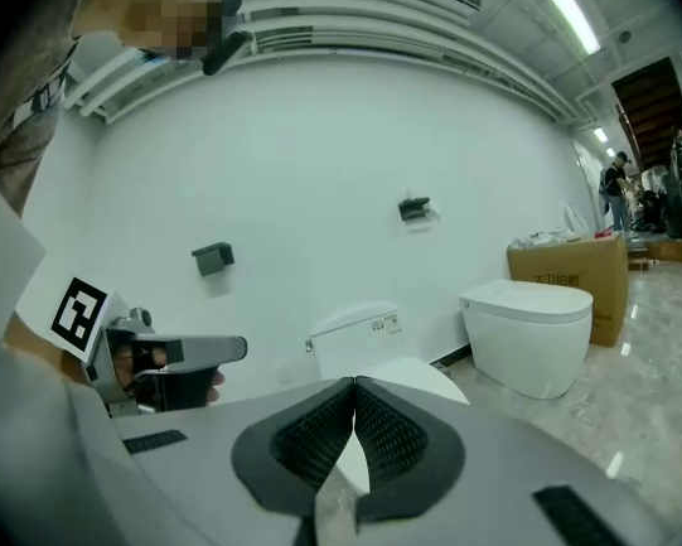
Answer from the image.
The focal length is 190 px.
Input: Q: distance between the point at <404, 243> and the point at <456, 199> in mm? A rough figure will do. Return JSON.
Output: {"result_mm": 548}
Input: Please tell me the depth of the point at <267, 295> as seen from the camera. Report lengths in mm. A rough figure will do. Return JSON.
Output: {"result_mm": 949}
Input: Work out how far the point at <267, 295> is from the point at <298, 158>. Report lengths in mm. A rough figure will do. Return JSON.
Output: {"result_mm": 776}
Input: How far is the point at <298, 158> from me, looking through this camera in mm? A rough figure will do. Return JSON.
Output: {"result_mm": 988}
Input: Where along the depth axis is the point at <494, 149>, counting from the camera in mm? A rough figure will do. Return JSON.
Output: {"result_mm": 1228}
